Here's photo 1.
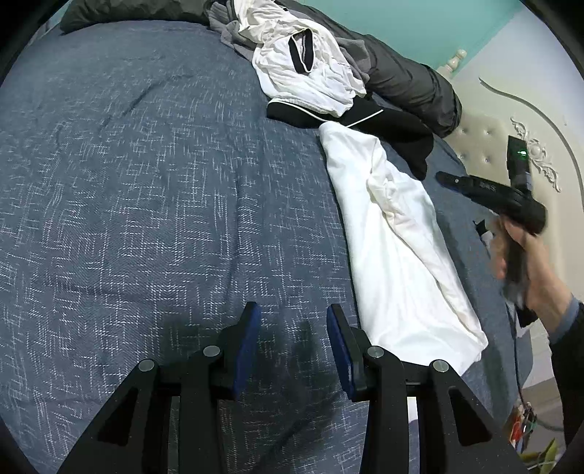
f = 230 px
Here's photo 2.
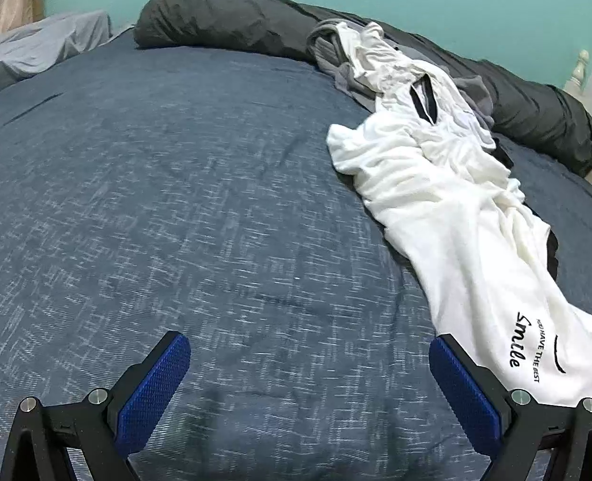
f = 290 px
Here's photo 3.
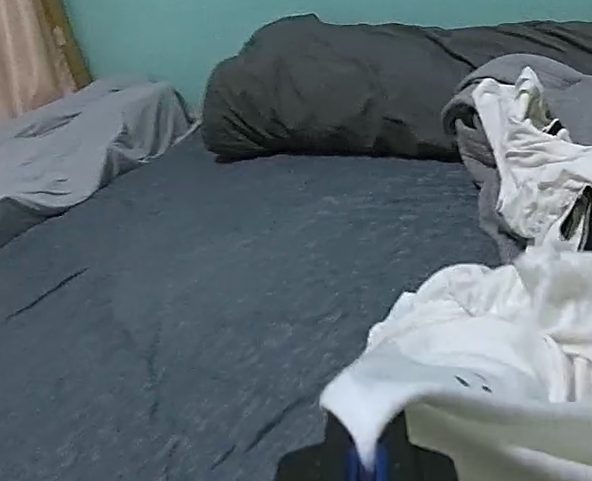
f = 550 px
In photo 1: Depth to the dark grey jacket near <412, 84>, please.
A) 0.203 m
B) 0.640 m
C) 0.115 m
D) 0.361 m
B
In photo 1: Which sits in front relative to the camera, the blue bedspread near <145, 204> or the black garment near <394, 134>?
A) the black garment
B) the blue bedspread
B
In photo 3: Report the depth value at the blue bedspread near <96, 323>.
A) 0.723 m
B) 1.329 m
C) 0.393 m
A
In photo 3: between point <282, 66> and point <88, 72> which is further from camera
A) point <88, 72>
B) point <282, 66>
A
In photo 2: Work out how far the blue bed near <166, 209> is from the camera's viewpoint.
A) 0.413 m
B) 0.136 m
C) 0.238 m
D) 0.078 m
C
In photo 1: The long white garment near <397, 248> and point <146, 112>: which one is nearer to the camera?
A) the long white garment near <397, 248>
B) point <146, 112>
B
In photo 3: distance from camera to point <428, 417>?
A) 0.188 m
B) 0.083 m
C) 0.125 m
C
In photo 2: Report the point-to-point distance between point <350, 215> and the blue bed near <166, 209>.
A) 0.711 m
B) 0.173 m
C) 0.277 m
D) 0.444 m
B
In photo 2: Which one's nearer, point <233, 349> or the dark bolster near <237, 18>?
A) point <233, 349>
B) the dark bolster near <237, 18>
A
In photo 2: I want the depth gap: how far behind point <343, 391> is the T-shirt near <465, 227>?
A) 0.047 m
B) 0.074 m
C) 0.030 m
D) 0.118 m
A
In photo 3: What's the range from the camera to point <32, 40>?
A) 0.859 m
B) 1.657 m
B
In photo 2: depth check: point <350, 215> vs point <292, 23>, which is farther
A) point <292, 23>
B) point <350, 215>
A
